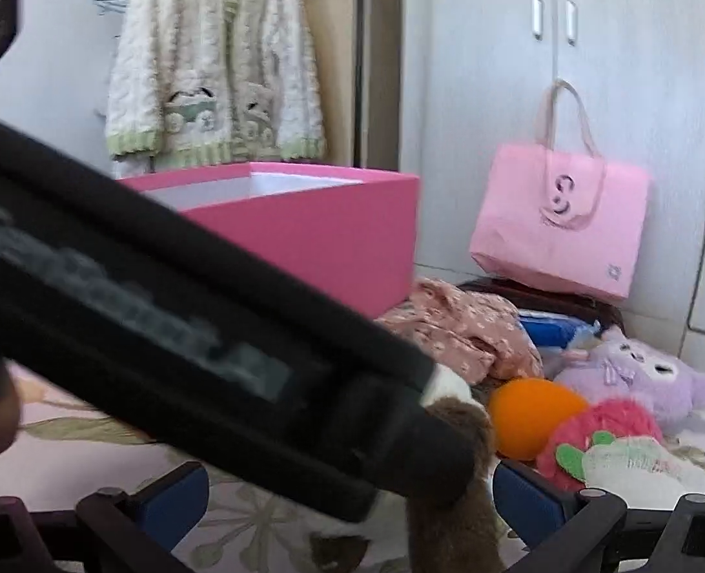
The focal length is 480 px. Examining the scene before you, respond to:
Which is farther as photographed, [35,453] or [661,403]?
[661,403]

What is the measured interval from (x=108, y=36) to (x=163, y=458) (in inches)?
64.03

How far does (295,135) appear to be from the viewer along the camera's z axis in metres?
1.176

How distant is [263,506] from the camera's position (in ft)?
0.577

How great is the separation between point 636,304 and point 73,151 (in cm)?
164.6

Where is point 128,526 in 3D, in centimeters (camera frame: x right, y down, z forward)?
(-3.9, 4.0, 6.9)

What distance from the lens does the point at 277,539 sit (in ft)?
0.522

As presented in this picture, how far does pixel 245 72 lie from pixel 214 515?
3.698ft

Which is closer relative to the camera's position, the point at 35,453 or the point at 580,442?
the point at 580,442

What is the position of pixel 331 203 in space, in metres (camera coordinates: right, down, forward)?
(-0.013, -0.052, 0.296)

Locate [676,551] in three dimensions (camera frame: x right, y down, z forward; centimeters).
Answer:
(5.3, 4.0, 5.6)

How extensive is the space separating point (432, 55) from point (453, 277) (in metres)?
0.521

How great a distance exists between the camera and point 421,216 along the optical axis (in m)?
1.110

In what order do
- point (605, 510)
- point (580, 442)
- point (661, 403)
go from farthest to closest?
point (661, 403) → point (580, 442) → point (605, 510)

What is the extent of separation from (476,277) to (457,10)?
624 millimetres

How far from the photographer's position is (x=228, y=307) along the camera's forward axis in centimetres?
5.3

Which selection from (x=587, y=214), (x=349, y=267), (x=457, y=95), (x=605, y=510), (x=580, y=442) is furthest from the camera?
(x=457, y=95)

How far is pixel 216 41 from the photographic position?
99.8 centimetres

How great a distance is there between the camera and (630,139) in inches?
32.53

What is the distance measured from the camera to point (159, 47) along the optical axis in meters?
0.916

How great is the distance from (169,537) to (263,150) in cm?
115.8

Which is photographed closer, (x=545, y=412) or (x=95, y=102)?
(x=545, y=412)

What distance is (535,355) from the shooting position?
0.229m
